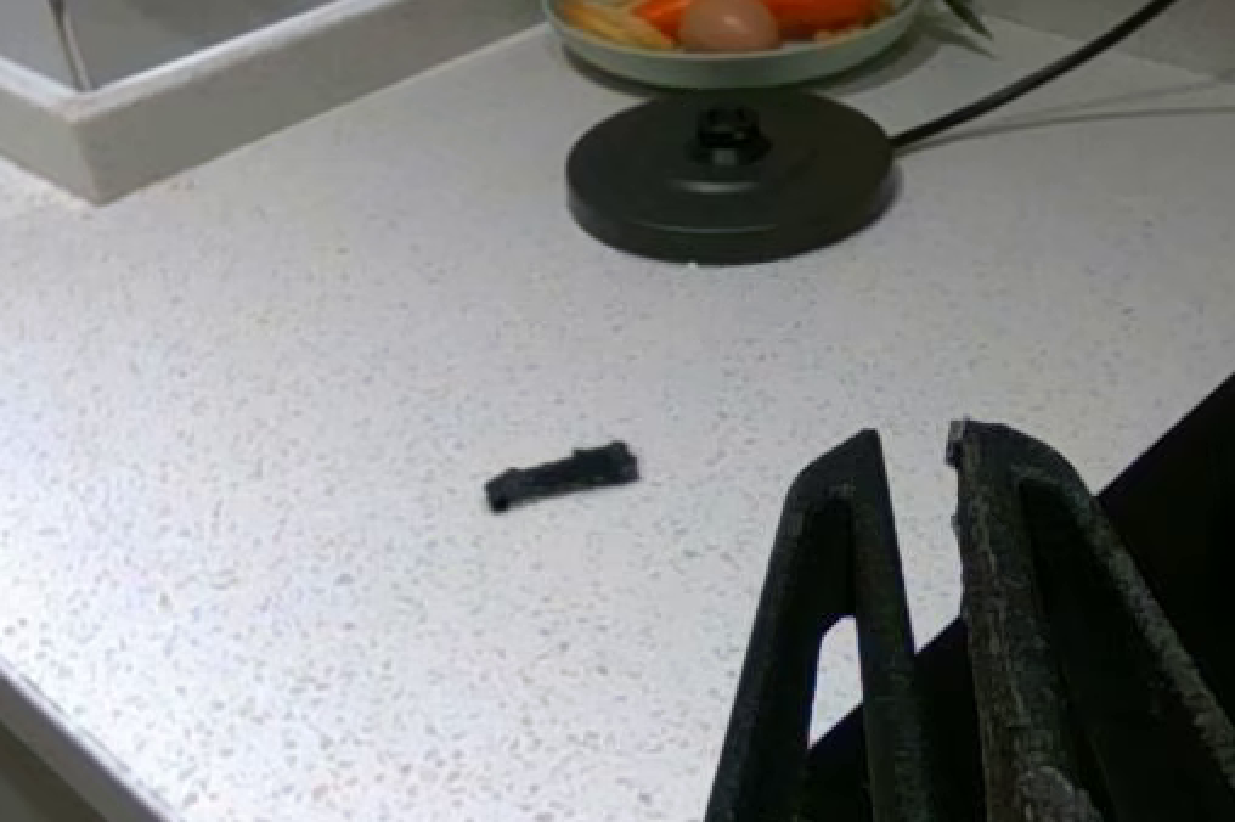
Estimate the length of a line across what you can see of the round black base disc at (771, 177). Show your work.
Real span ~ 13.6 cm
Endpoints: (570, 177), (890, 177)
Span in pixels = 890 - 570 = 320 px
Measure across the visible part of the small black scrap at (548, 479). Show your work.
Real span ~ 4.9 cm
Endpoints: (488, 493), (635, 460)
Span in pixels = sqrt((635 - 488)**2 + (493 - 460)**2) = 151 px
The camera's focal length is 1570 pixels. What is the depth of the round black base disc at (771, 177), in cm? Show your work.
Depth = focal length * real span / span in pixels = 1570 * 13.6 / 320 = 66.7 cm
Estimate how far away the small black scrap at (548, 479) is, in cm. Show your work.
Depth = focal length * real span / span in pixels = 1570 * 4.9 / 151 = 50.9 cm
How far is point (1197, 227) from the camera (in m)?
0.641
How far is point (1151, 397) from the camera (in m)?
0.548
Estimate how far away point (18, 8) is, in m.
0.672
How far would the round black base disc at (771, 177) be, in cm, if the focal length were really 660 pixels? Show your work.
Depth = focal length * real span / span in pixels = 660 * 13.6 / 320 = 28.1 cm
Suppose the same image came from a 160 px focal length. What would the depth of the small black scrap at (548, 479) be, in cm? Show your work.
Depth = focal length * real span / span in pixels = 160 * 4.9 / 151 = 5.2 cm
